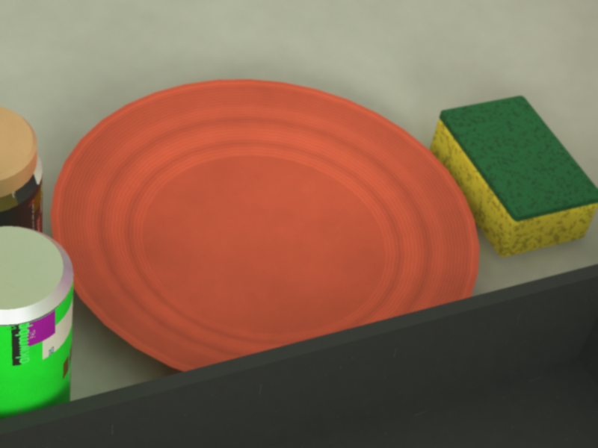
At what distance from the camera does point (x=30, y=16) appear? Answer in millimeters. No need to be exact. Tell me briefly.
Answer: Close to 831 millimetres.
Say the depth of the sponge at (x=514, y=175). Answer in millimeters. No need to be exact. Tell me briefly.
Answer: The camera is 734 millimetres from the sponge at (x=514, y=175).
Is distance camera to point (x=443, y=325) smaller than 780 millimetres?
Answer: yes
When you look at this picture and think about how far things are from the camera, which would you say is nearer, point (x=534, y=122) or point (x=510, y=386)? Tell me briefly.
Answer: That would be point (x=510, y=386).
